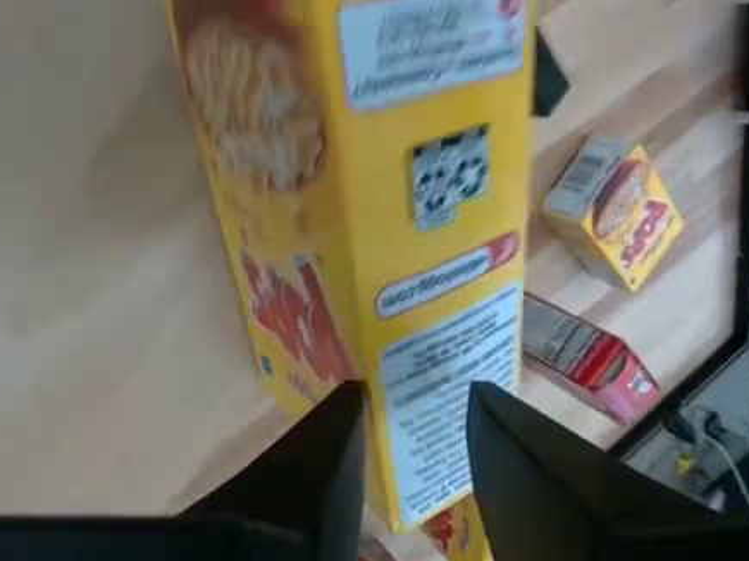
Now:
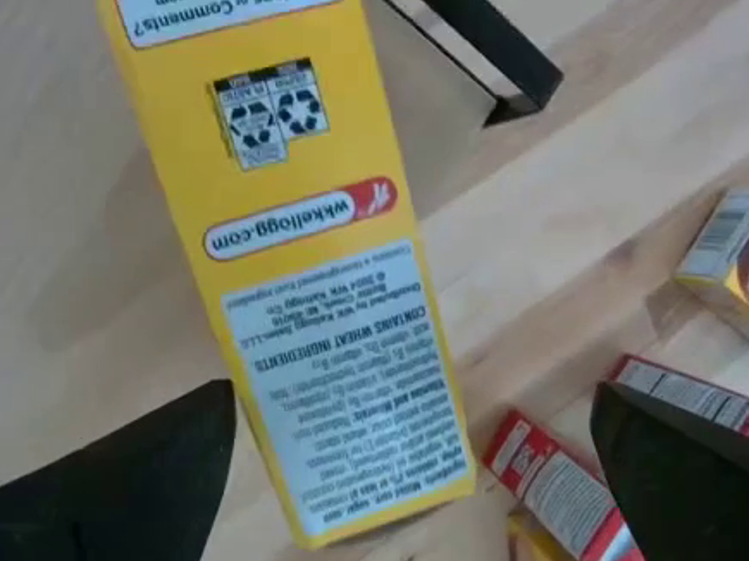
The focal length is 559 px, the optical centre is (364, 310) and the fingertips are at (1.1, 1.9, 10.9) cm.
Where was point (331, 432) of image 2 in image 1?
[438, 445]
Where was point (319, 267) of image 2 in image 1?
[457, 314]
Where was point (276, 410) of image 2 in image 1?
[402, 435]
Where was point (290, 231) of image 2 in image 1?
[443, 286]
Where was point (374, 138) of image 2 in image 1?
[515, 197]
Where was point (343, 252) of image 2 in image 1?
[476, 299]
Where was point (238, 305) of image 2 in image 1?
[392, 354]
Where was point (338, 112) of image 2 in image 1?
[496, 176]
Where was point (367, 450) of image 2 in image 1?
[459, 453]
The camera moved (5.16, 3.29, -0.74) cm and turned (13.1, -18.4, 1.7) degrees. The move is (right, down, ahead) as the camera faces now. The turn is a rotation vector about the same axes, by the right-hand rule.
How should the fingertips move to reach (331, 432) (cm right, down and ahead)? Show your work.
Same point in image 1: (438, 445)
Lens distortion: small
Corrected for the turn = (438, 445) rotated by (-13.1, 18.4, -1.7) degrees = (661, 610)
Shift in x = 661 − 331 = 330 px
Pixels from centre = 661 − 364 = 297 px
Depth = (focal length × move right − pixels from centre × move ahead) ÷ shift = (559 × 5.16 − 297 × (-0.74)) ÷ 330 = (2884.44 − (-219.78)) ÷ 330 = 3104.22 ÷ 330 = 9.4 cm
Right of the camera = (x − centre x) × depth ÷ focal length = (331 − 364) × 9.4 ÷ 559 = -0.6 cm
Down from the camera = (y − centre y) × depth ÷ focal length = (432 − 310) × 9.4 ÷ 559 = 2.1 cm
From the fingertips = (right, down, depth) − fingertips = (-0.6, 2.1, 9.4) − (1.1, 1.9, 10.9) = (-1.7, 0.2, -1.5) cm
Between the fingers? yes
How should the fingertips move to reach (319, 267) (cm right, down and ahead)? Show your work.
Same point in image 1: (457, 314)
Lens distortion: small
Corrected for the turn = (457, 314) rotated by (-13.1, 18.4, -1.7) degrees = (668, 448)
Shift in x = 668 − 319 = 349 px
Pixels from centre = 668 − 364 = 304 px
Depth = (focal length × move right − pixels from centre × move ahead) ÷ shift = (559 × 5.16 − 304 × (-0.74)) ÷ 349 = (2884.44 − (-224.96)) ÷ 349 = 3109.4 ÷ 349 = 8.9 cm
Right of the camera = (x − centre x) × depth ÷ focal length = (319 − 364) × 8.9 ÷ 559 = -0.7 cm
Down from the camera = (y − centre y) × depth ÷ focal length = (267 − 310) × 8.9 ÷ 559 = -0.7 cm
From the fingertips = (right, down, depth) − fingertips = (-0.7, -0.7, 8.9) − (1.1, 1.9, 10.9) = (-1.8, -2.6, -2.0) cm
Between the fingers? no
